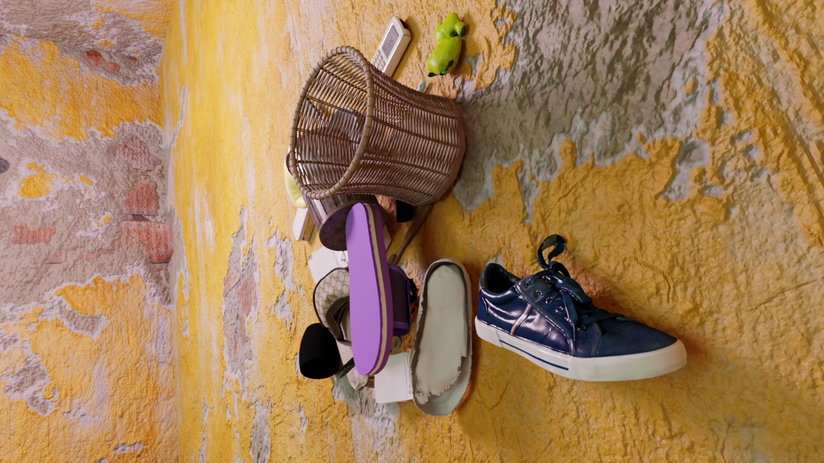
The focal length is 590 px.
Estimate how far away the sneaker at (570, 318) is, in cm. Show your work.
Edge pixels: (481, 274), (685, 363)
True size across the view ≈ 25.3 cm
Size in pixels = √((685 − 481)² + (363 − 274)²) = 223 px
Distance = focal length × true size / size in pixels = 590 × 25.3 / 223 = 66.9 cm
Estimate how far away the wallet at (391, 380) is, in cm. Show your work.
Edge pixels: (394, 354), (394, 402)
True size across the view ≈ 8.4 cm
Size in pixels = 402 − 354 = 48 px
Distance = focal length × true size / size in pixels = 590 × 8.4 / 48 = 103.2 cm
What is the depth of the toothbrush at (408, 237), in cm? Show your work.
Edge pixels: (426, 205), (392, 263)
True size across the view ≈ 11.9 cm
Size in pixels = √((426 − 392)² + (263 − 205)²) = 67 px
Distance = focal length × true size / size in pixels = 590 × 11.9 / 67 = 104.8 cm
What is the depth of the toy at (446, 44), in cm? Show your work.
Edge pixels: (455, 12), (439, 75)
True size across the view ≈ 10.3 cm
Size in pixels = √((455 − 439)² + (75 − 12)²) = 65 px
Distance = focal length × true size / size in pixels = 590 × 10.3 / 65 = 93.5 cm
